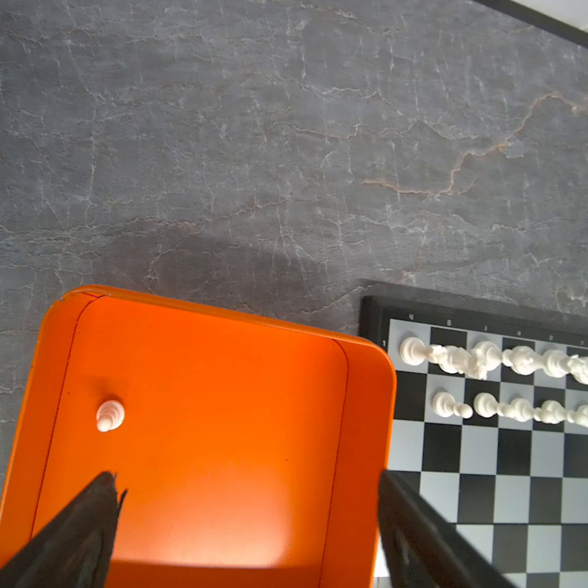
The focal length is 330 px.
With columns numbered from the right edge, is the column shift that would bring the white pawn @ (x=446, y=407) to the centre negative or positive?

Positive

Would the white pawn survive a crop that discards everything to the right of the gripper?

No

